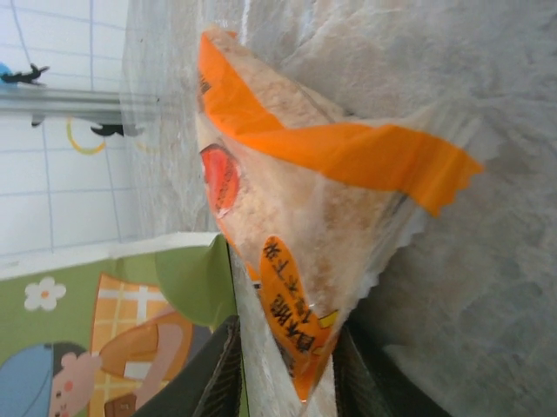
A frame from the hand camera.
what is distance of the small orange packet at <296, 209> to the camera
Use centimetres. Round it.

Approximately 7 cm.

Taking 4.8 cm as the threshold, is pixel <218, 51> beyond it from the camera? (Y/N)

Y.

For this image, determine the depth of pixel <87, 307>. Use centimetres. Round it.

Approximately 13 cm.

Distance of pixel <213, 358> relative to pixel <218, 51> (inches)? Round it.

Approximately 3 in.

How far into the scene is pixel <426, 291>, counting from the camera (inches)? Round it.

Approximately 3 in.

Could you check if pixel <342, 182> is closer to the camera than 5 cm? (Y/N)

N.

